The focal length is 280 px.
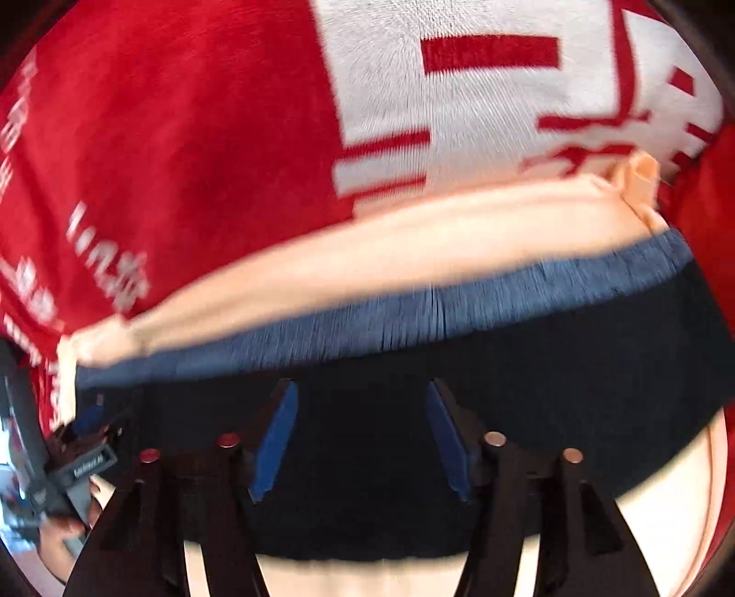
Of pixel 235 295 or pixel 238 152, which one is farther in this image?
pixel 235 295

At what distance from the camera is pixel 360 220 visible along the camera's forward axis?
0.194 m

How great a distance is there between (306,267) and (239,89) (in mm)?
137

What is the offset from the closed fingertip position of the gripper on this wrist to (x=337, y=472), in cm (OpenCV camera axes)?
(-1.6, 6.0, 2.2)

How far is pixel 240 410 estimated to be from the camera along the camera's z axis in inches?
7.71

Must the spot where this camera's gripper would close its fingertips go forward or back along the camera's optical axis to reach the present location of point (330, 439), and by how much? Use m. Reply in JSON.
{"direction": "forward", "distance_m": 0.033}

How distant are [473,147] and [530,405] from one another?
0.148 metres

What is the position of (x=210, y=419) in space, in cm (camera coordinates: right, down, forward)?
(-12.9, 9.1, 20.3)

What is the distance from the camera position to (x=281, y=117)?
11.6cm

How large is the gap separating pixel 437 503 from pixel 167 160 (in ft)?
0.823

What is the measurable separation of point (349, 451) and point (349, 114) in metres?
0.186

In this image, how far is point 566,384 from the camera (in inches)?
4.74

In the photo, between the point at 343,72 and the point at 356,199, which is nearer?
the point at 343,72

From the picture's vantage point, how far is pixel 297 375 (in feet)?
0.617

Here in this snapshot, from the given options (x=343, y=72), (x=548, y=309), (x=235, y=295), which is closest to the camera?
(x=343, y=72)

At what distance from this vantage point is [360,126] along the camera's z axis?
0.125m

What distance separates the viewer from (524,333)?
0.459 ft

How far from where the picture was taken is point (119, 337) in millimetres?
310

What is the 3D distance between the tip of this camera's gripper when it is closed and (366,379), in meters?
0.040

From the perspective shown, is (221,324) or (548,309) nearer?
(548,309)

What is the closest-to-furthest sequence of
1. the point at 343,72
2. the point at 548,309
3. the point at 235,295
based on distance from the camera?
the point at 343,72 → the point at 548,309 → the point at 235,295

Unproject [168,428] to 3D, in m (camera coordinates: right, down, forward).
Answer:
(-0.196, 0.116, 0.220)

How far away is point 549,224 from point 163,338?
1.248 feet

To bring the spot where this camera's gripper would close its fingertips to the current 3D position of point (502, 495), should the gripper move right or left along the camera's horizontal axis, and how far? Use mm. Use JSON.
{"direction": "right", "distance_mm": 32}

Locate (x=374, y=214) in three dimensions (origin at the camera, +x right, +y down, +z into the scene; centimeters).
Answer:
(0.8, -6.9, 19.0)

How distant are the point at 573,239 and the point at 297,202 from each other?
19.6 centimetres

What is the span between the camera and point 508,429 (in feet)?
0.407
